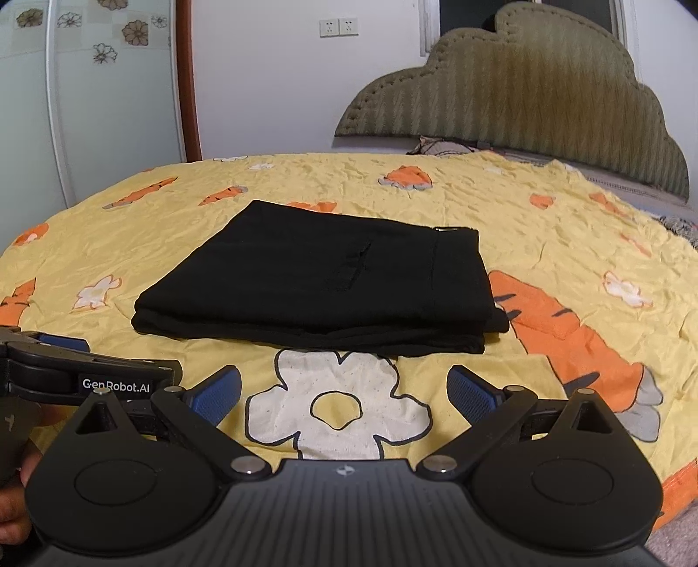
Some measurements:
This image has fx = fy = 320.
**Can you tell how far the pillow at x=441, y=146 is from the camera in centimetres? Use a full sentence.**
The camera sees the pillow at x=441, y=146 at a depth of 109.5 cm.

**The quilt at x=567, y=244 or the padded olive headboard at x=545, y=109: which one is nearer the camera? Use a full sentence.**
Of the quilt at x=567, y=244 and the padded olive headboard at x=545, y=109, the camera is closer to the quilt.

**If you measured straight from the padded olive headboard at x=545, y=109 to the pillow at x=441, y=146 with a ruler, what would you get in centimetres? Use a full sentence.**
The distance of the padded olive headboard at x=545, y=109 from the pillow at x=441, y=146 is about 58.5 cm.

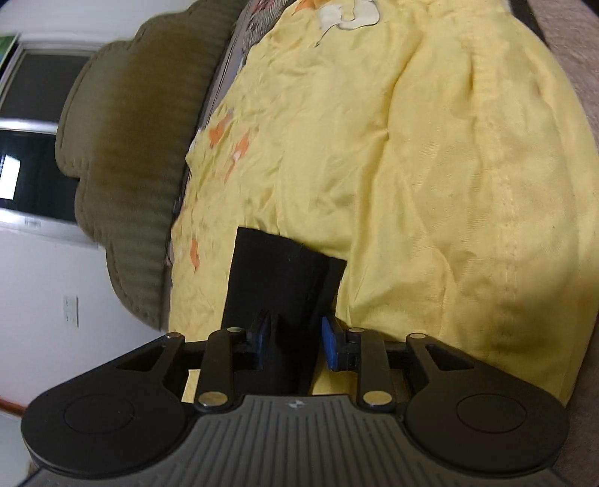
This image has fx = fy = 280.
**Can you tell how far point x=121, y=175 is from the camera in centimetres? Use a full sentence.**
The camera sees point x=121, y=175 at a depth of 108.9 cm.

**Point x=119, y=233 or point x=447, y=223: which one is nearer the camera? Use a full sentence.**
Of point x=119, y=233 and point x=447, y=223, the camera is closer to point x=447, y=223.

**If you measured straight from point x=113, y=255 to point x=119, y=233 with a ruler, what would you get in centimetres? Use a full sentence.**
The distance of point x=113, y=255 from point x=119, y=233 is about 11.3 cm.

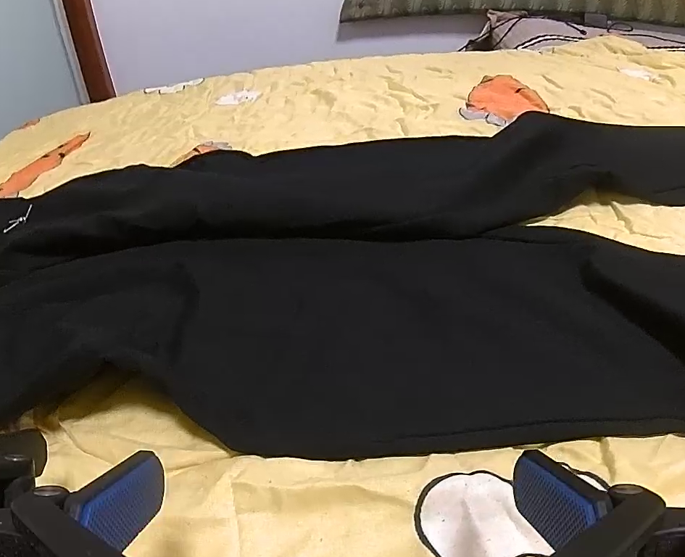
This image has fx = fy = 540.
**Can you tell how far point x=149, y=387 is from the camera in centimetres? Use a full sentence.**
The camera sees point x=149, y=387 at a depth of 24.9 cm.

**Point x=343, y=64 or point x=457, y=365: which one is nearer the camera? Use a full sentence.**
Of point x=343, y=64 and point x=457, y=365, the camera is closer to point x=457, y=365.

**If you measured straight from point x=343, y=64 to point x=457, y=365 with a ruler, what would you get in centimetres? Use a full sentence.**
The distance of point x=343, y=64 from point x=457, y=365 is about 63.0 cm.

